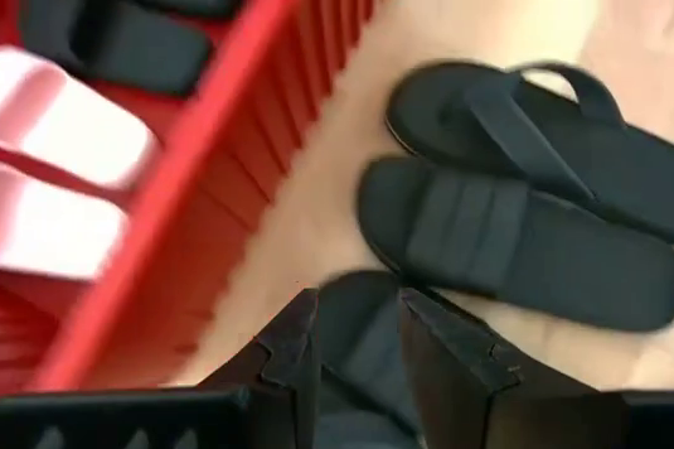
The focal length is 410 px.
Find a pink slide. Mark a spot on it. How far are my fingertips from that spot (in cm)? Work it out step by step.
Where the fingertips would meet: at (359, 302), depth ≈ 11.0 cm
Pink slide: at (4, 90), depth ≈ 38.1 cm
Ahead = object depth − fingertip depth = 38.1 − 11.0 = 27.1 cm
Right of the fingertips ≈ -31.0 cm
Down from the fingertips ≈ -15.2 cm
Total distance = √(ahead² + right² + down²) = √(27.1² + (-31.0)² + (-15.2)²) = 43.9 cm
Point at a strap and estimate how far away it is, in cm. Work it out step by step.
Location: (468, 226)
Opposite edges: (451, 284), (481, 176)
Span in the image = √((481 − 451)² + (284 − 176)²) = 112 px
True span ≈ 8.9 cm
Depth = focal length × true span / span in the image = 410 × 8.9 / 112 = 32.6 cm
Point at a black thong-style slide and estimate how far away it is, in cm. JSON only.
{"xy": [119, 43], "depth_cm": 41.9}
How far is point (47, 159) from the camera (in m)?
0.398
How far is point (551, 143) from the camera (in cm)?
35.3
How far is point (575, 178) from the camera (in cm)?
32.6
